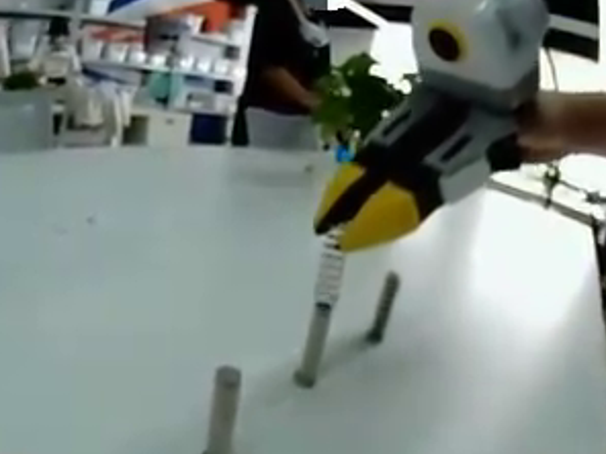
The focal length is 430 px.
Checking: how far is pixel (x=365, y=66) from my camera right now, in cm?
About 94.6 centimetres from the camera.
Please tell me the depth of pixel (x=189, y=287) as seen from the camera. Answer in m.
It's roughly 0.380 metres from the lens.
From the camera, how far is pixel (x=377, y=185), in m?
It's about 0.259 metres away.
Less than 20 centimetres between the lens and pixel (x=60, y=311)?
no
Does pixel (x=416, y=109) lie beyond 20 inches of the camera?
no
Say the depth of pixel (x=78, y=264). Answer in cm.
It's roughly 37.8 centimetres from the lens.
